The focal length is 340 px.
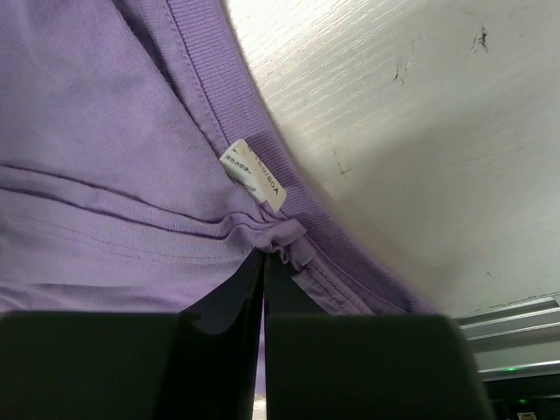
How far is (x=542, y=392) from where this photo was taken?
0.16 metres

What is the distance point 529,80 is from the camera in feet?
0.31

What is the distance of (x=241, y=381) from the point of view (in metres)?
0.06

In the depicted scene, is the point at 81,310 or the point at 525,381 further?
the point at 81,310

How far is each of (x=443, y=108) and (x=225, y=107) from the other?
0.224 ft

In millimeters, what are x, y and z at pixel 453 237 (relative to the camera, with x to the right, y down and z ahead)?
(66, 8, 129)

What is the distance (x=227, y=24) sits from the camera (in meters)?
0.10

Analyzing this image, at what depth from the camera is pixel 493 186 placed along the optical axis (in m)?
0.11

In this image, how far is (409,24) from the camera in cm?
9.2

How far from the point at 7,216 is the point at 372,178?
167 millimetres

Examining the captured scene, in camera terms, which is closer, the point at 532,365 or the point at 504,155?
the point at 504,155

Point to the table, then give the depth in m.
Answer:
(420, 115), 0.105 m

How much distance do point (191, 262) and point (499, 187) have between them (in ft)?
0.40

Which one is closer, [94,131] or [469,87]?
[469,87]

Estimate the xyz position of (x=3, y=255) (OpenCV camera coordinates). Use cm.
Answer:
(-14.5, 2.1, 17.7)

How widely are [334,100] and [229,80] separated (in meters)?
0.03

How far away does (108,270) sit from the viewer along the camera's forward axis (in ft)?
0.55

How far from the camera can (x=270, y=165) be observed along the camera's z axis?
4.81 inches
